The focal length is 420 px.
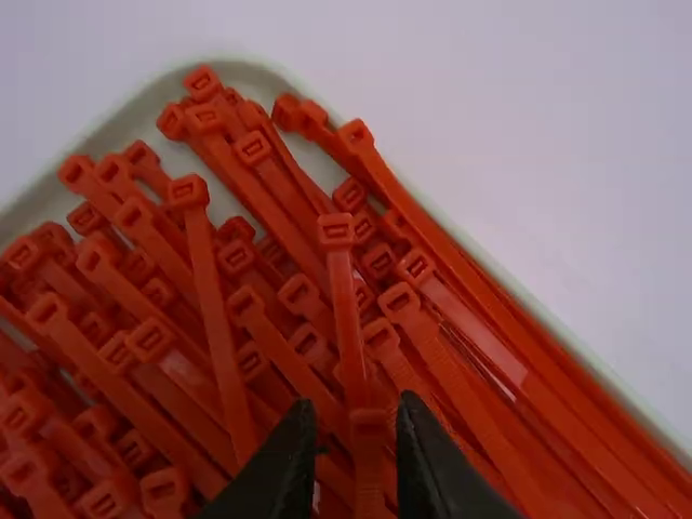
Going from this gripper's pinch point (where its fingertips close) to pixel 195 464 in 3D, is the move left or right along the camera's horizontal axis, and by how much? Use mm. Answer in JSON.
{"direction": "left", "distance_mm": 39}

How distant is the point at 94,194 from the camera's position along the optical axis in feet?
0.377

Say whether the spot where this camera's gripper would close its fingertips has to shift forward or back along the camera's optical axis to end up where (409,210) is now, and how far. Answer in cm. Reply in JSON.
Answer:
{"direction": "forward", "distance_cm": 2.1}

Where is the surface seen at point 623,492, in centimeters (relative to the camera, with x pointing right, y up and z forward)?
(6.8, -5.8, 10.5)

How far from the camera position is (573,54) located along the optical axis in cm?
14.2

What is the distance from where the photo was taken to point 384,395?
0.104 metres

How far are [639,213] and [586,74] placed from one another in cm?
5.0

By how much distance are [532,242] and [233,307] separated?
0.091 meters

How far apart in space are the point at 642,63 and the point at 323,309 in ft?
0.446

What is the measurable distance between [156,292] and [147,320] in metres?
0.011

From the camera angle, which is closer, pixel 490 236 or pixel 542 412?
pixel 542 412

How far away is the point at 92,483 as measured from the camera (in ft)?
0.318

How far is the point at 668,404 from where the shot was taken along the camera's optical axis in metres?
0.123

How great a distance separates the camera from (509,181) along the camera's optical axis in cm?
13.4

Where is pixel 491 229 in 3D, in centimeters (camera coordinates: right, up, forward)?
(4.2, 1.1, 13.1)

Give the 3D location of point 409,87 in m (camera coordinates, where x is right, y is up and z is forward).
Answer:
(0.018, 0.058, 0.139)

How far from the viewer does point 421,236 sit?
0.114 meters

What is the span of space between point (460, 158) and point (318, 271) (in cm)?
6.1

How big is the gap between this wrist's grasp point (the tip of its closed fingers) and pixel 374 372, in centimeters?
1.3

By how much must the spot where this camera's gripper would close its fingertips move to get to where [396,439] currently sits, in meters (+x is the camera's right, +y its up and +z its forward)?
(0.009, -0.007, 0.005)

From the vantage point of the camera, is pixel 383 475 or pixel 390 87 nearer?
pixel 383 475

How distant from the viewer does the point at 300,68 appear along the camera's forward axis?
0.140 metres

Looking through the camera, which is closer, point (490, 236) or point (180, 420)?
point (180, 420)

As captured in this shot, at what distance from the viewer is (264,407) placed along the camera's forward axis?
0.335ft

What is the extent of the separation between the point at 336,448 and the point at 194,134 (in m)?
0.093
